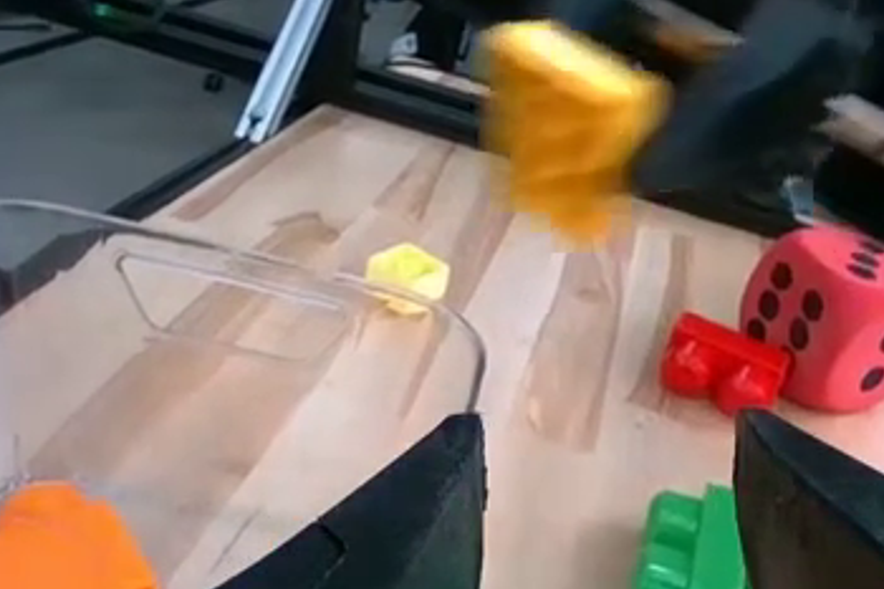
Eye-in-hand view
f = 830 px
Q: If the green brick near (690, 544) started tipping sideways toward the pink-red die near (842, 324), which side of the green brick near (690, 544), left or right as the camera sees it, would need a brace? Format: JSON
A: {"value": "right"}
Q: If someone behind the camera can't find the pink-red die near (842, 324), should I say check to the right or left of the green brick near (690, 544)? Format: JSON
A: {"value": "right"}
